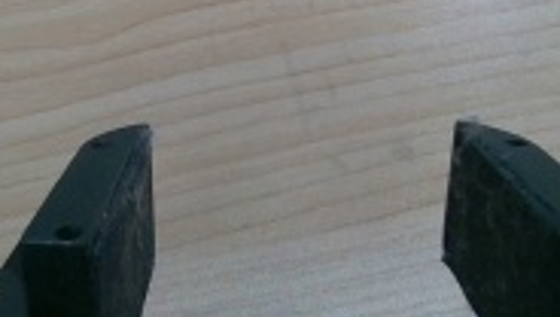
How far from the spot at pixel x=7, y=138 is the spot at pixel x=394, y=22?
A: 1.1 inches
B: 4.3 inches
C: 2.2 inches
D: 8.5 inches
B
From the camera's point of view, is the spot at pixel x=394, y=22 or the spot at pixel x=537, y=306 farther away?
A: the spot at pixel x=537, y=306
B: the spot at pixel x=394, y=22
B
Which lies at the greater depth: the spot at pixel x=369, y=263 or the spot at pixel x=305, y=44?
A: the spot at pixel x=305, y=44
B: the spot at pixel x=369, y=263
A
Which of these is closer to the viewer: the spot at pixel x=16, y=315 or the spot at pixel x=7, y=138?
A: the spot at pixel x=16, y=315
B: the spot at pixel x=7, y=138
A
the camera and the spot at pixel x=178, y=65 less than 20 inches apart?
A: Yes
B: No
A
